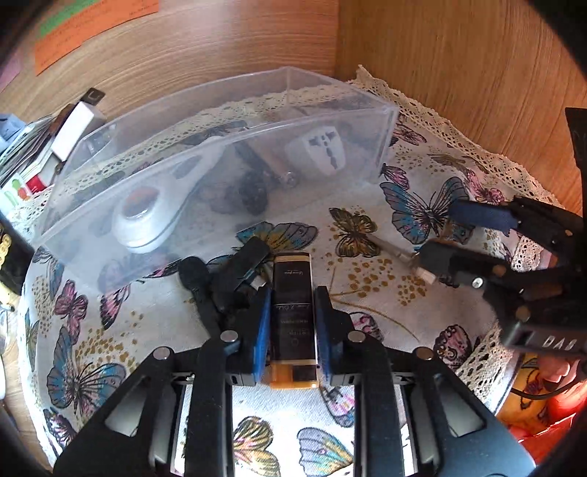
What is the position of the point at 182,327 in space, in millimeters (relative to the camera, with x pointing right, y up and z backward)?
(-65, -53, -112)

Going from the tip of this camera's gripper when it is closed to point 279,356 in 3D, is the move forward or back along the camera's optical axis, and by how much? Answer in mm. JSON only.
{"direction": "back", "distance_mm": 34}

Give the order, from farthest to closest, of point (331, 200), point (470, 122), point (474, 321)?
point (470, 122)
point (331, 200)
point (474, 321)

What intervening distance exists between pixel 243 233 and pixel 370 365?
4.61 inches

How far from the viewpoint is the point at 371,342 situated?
0.234 ft

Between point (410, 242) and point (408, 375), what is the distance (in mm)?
111

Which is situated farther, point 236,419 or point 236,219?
point 236,219

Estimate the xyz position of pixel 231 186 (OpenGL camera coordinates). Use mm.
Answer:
(-35, 28, -122)

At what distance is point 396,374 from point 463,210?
133 mm

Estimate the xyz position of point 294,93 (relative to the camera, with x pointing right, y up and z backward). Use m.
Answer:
(0.001, 0.176, -0.236)

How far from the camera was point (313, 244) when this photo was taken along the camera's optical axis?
0.487 feet

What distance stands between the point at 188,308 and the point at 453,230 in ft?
0.614

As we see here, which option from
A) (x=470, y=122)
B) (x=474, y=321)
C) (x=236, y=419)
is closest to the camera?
(x=236, y=419)

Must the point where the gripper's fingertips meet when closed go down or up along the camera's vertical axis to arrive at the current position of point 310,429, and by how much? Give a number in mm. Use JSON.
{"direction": "down", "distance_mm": 60}

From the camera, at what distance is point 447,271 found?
0.320ft

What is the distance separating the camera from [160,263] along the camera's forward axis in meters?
0.134

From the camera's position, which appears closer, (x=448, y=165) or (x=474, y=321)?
(x=474, y=321)

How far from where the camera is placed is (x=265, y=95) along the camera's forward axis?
254mm

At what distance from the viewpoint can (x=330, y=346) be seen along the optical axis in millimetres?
74

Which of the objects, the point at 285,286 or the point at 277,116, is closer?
the point at 285,286

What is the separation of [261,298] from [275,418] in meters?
0.064

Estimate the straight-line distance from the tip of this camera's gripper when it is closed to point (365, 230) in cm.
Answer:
7.1

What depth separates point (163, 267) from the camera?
0.136m

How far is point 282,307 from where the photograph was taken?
11.2 centimetres

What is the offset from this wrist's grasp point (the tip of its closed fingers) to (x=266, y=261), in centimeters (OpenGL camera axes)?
(-1.7, 2.0, -0.9)

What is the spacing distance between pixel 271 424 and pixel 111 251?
12.9 cm

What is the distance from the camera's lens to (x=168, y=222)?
0.114 metres
